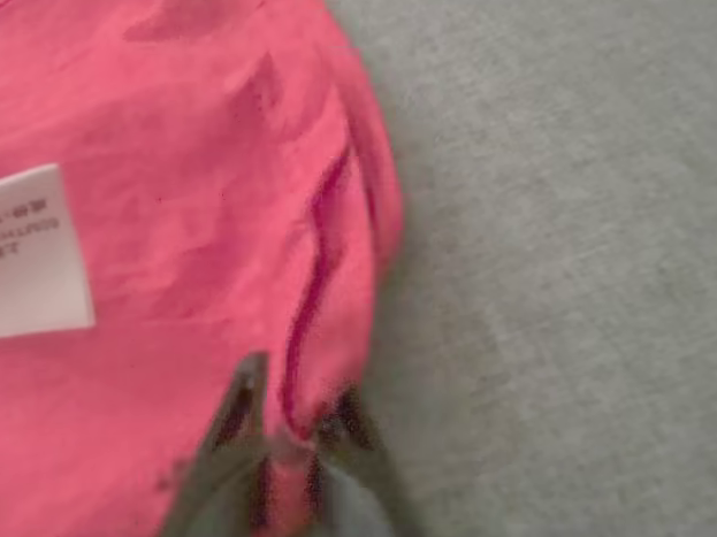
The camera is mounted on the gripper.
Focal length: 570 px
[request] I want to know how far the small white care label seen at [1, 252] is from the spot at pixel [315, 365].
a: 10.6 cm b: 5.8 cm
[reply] b
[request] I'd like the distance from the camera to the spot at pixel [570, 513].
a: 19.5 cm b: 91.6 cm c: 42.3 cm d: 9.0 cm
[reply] d
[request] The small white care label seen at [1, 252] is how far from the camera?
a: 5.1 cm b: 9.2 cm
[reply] b
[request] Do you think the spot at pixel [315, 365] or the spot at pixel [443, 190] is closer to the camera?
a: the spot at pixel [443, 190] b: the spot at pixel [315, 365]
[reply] b
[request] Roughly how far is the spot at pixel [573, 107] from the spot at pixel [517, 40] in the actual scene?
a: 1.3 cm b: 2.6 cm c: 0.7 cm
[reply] b
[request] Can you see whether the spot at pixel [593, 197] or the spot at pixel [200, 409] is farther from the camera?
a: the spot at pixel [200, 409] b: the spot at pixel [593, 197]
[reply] b
